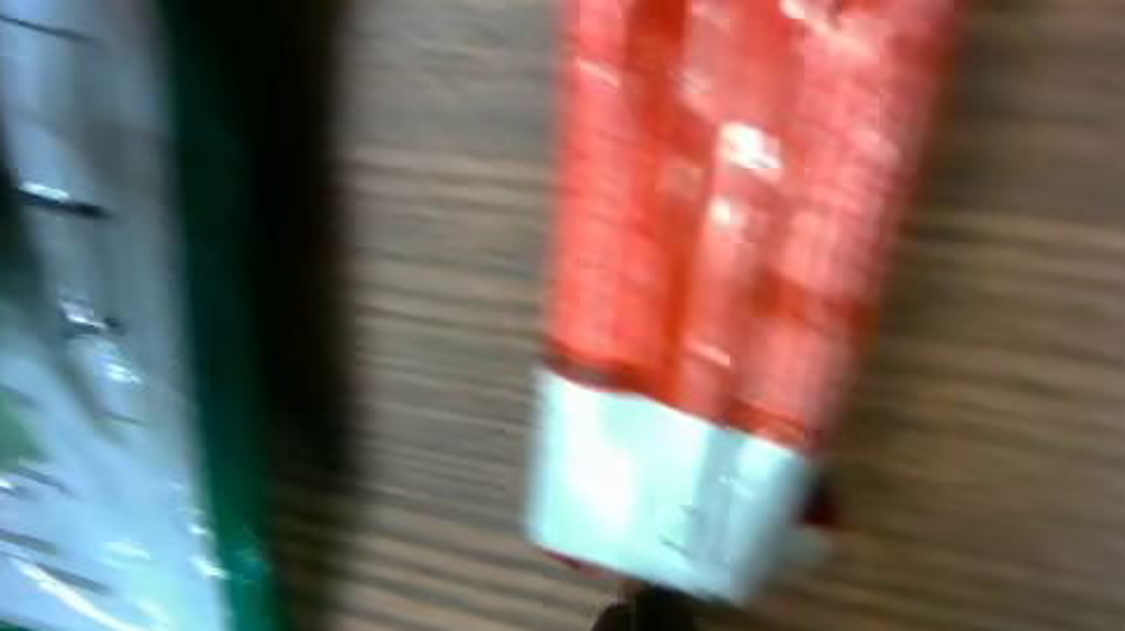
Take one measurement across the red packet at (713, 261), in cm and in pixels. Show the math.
Real span ~ 2.7 cm
Endpoints: (552, 249), (881, 275)
Span in pixels = sqrt((881 - 552)**2 + (275 - 249)**2) = 330 px
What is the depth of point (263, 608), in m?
0.097
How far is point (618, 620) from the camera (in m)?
0.086
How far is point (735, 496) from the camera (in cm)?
6.5
